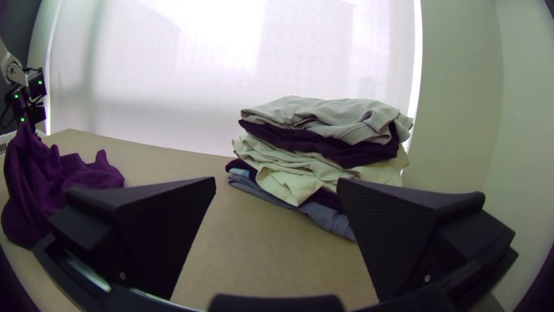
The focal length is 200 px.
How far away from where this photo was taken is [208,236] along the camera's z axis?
9.53 inches

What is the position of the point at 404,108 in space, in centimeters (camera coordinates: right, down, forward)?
(47.1, -9.0, 62.3)

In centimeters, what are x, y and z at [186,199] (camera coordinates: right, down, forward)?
(-3.8, 2.8, 7.4)

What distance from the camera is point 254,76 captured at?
1.910ft

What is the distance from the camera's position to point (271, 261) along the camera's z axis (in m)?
0.215

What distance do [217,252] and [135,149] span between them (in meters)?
0.463

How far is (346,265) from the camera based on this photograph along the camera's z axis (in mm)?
209

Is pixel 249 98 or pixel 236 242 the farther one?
pixel 249 98

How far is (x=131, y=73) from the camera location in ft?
1.831

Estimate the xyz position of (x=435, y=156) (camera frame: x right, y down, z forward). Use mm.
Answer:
(548, 82, 523)

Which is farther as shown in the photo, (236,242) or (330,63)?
(330,63)

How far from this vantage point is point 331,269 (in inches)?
8.01

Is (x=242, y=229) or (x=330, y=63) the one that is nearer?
(x=242, y=229)

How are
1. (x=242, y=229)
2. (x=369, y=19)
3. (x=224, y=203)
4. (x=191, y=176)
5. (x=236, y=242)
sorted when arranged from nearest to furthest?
(x=236, y=242) < (x=242, y=229) < (x=224, y=203) < (x=191, y=176) < (x=369, y=19)

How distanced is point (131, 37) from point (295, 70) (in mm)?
629

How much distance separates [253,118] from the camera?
0.372 m

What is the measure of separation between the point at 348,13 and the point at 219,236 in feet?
2.295

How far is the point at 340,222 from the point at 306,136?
0.150 meters

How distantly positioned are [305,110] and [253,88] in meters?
0.295

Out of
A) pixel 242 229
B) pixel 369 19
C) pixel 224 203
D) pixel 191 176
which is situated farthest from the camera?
pixel 369 19

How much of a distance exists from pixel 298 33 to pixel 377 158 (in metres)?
0.460

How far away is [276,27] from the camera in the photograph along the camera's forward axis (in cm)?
55.2

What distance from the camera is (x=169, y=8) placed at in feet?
1.701
